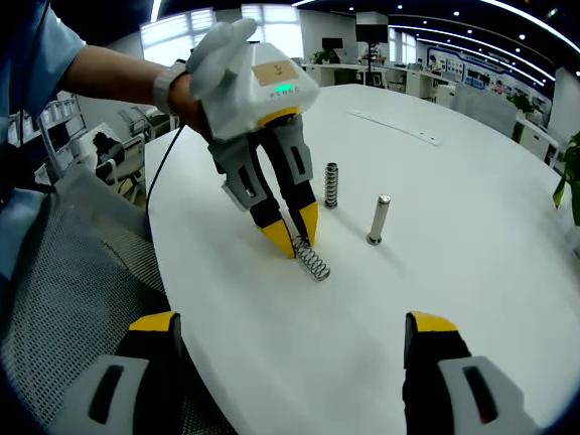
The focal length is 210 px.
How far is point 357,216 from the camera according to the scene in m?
0.25

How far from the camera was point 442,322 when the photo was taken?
2.92 inches

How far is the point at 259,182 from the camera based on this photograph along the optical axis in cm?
18.0

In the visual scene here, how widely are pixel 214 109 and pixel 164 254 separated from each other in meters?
0.20

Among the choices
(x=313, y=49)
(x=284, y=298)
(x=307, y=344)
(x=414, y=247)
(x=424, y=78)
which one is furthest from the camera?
(x=313, y=49)

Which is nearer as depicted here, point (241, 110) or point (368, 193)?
point (241, 110)

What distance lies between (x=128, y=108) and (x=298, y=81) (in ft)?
12.28

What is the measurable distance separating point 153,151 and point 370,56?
355.4 cm

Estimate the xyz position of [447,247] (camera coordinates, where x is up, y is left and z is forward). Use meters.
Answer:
(-0.036, -0.187, 0.201)

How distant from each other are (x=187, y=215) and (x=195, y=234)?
0.05 meters

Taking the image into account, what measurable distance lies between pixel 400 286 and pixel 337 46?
6.14 metres

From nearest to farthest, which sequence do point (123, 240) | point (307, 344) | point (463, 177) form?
point (307, 344) < point (123, 240) < point (463, 177)

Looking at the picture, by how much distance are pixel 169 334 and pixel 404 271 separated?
0.21 m

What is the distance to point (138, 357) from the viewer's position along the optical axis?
5.5 centimetres

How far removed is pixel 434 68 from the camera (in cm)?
346.8

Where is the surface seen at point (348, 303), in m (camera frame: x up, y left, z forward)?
(-0.078, -0.053, 0.176)

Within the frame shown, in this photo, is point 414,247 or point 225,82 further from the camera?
point 414,247

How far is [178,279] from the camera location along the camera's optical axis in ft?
0.69

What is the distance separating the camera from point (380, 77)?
3128mm

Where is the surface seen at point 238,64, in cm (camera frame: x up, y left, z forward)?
(8.8, 3.0, 9.6)

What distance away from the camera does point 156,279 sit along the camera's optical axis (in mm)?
268

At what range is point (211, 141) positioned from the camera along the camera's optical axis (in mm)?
155

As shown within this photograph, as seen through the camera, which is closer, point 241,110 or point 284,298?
point 241,110
